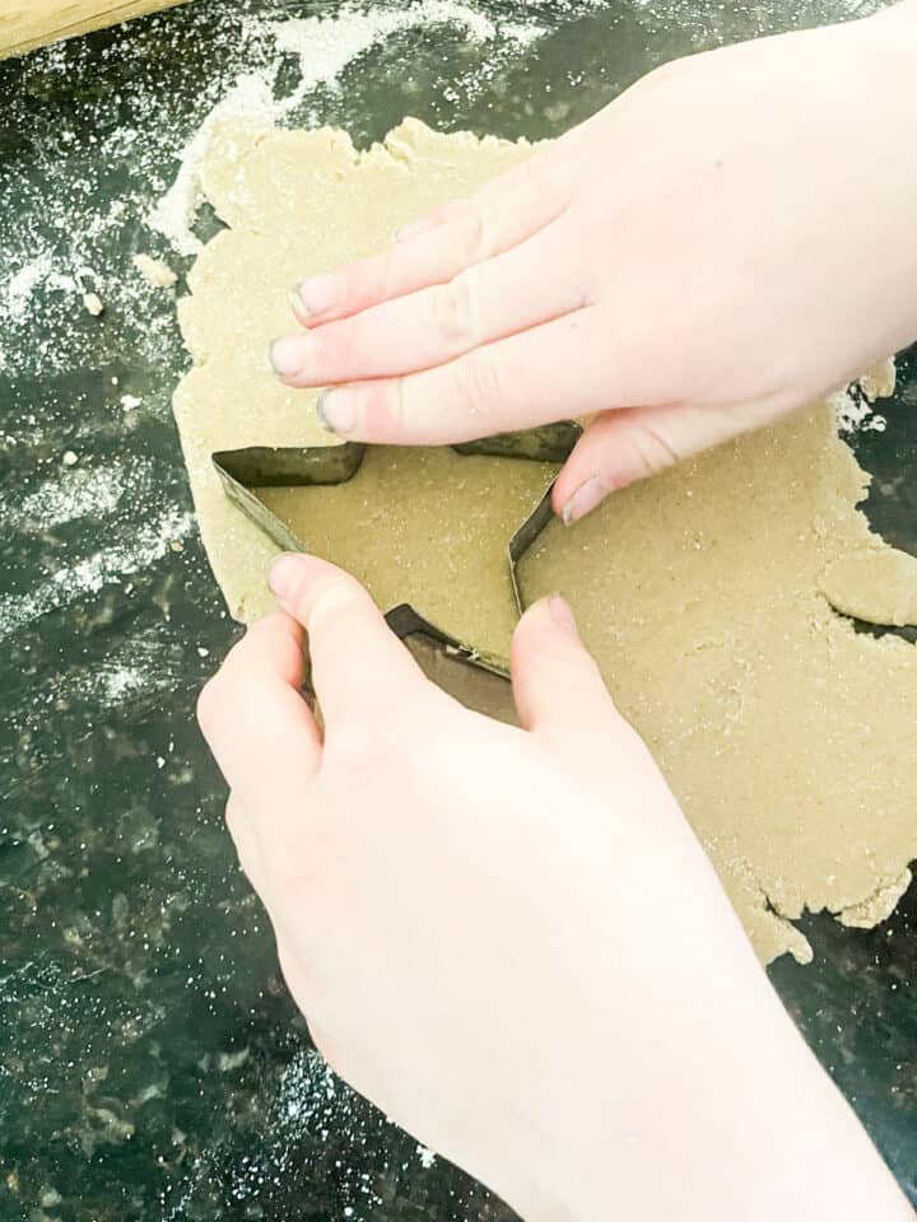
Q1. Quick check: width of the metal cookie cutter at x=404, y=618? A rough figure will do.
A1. 7 cm

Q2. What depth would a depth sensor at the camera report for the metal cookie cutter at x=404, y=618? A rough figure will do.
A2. 34 cm

